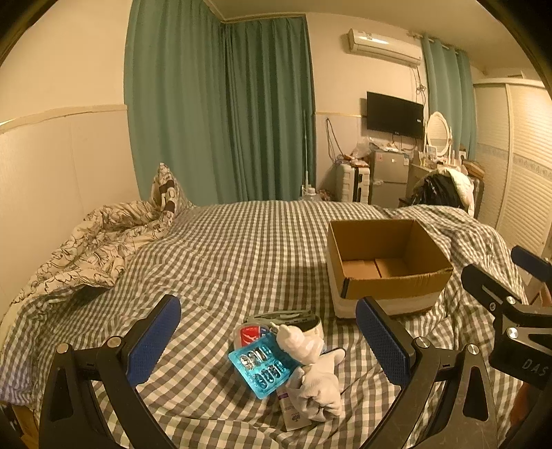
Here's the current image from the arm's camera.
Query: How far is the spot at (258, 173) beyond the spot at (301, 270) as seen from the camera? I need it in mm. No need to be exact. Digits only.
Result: 1859
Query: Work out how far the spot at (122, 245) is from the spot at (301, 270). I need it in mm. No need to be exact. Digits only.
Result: 474
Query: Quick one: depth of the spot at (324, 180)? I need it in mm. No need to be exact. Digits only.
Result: 2255
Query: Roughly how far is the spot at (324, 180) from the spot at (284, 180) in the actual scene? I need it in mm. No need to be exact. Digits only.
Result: 447
